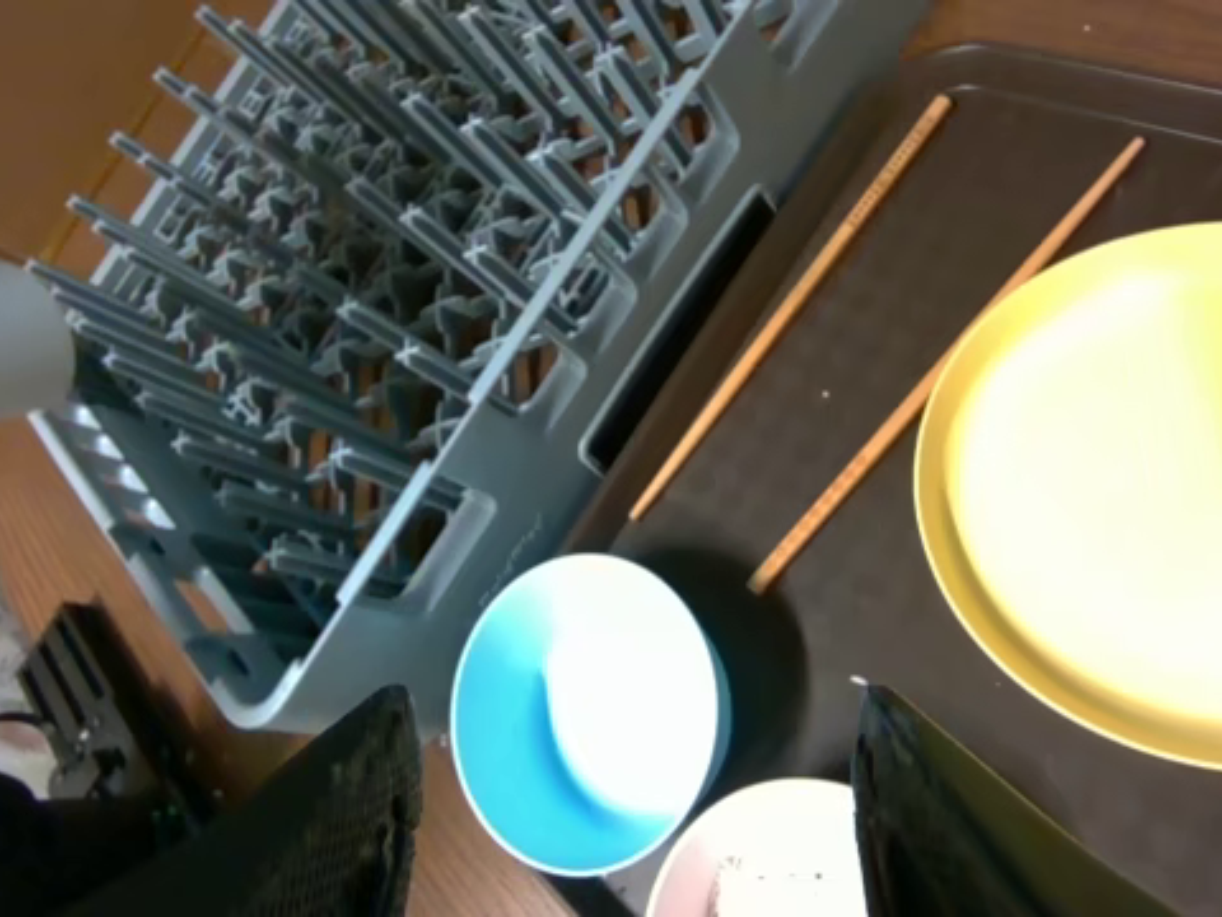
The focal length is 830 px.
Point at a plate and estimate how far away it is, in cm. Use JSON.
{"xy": [1185, 436], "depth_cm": 29.0}
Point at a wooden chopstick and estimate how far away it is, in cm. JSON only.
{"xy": [884, 436], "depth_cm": 33.9}
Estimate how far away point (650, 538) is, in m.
0.378
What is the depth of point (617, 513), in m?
0.386
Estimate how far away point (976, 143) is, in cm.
36.1
